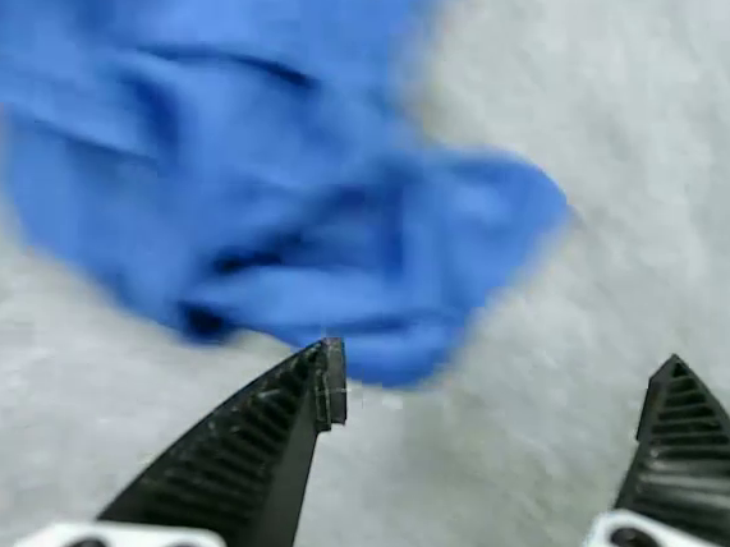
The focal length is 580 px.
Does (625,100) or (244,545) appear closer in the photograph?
(244,545)

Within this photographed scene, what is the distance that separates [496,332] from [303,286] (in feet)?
0.249

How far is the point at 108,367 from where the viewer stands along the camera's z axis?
0.221m

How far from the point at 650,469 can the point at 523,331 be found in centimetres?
13.8

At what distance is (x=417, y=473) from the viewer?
0.223m

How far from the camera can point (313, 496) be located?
22.4cm

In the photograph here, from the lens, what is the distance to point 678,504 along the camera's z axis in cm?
8.1

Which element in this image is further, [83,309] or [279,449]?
[83,309]

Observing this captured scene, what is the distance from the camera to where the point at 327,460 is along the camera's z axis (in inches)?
8.82

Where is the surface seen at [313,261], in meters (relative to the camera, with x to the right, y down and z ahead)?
(-0.020, -0.005, 0.228)

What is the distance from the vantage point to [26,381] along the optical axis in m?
0.220

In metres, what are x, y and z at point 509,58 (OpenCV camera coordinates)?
(0.061, -0.091, 0.245)

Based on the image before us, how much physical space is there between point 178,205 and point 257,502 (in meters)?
0.160

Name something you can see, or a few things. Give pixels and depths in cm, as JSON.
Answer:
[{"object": "bunched blue shirt", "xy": [269, 215], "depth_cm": 22.4}]

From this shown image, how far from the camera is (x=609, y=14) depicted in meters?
0.246

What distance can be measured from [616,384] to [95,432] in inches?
7.79

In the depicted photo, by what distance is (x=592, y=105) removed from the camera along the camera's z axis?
0.796 feet

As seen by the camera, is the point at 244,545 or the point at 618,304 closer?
the point at 244,545
